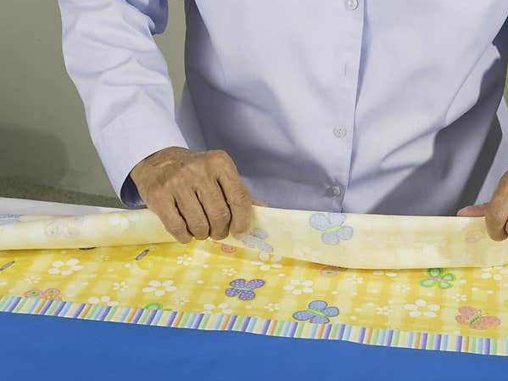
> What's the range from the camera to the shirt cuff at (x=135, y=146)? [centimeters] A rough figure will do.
127cm
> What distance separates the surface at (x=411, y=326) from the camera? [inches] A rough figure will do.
47in
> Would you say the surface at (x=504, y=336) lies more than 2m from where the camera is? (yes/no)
no
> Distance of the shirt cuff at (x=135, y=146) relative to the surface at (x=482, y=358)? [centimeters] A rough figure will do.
39cm
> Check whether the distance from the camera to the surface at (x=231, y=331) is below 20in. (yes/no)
no
